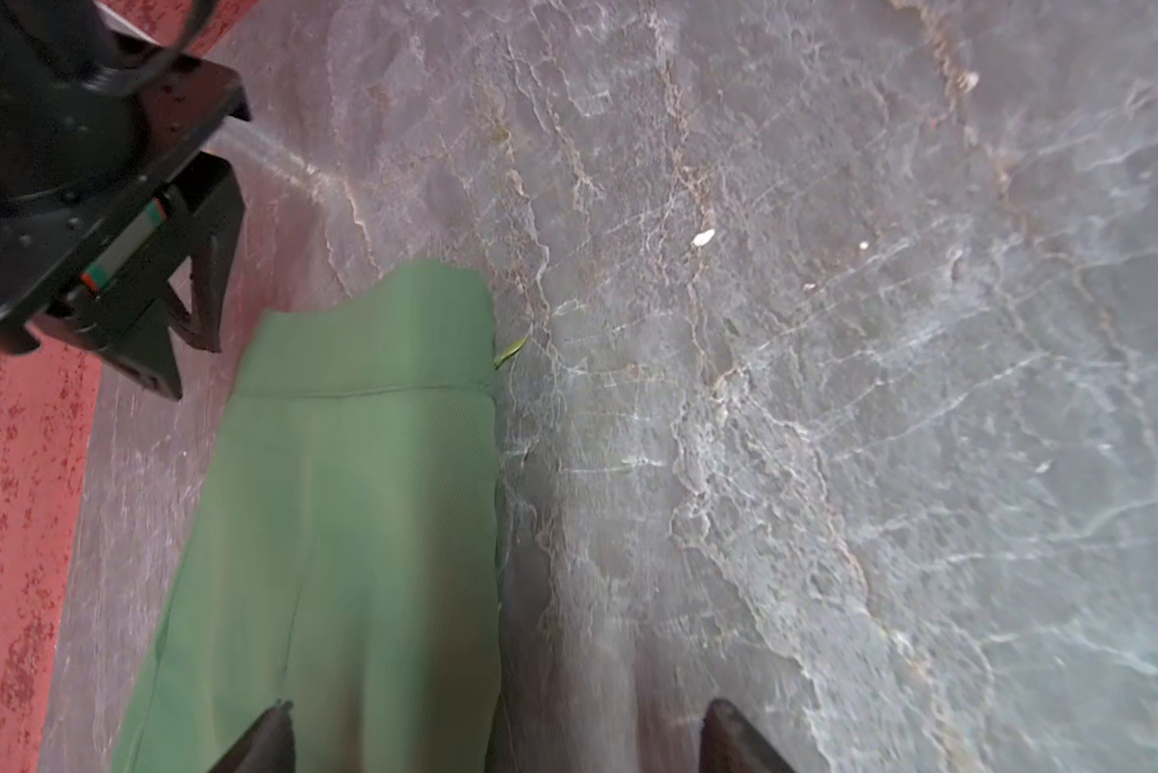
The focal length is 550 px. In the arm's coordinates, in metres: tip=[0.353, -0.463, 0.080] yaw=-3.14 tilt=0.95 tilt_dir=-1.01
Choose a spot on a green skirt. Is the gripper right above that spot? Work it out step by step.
Green skirt: at (353, 509)
Going straight down, the gripper lands at: (645, 682)
Gap right in the picture ≈ -0.076 m
Gap up in the picture ≈ 0.044 m
Picture right, in the arm's axes = (cos(yaw), sin(yaw)) = (cos(-3.14), sin(-3.14)) = (-1.000, -0.002)
Picture up, in the arm's axes = (-sin(yaw), cos(yaw)) = (0.002, -1.000)
Move = gap right * picture right + gap up * picture up = -0.076 * (-1.000, -0.002) + 0.044 * (0.002, -1.000) = (0.076, -0.044) m
Target = tip + move = (0.353, -0.463) + (0.076, -0.044) = (0.429, -0.507) m
Length of the move = sqrt(0.076^2 + (-0.044)^2) = 0.088 m
Lined up (within 0.02 m)? 0.088 >= 0.02, so no
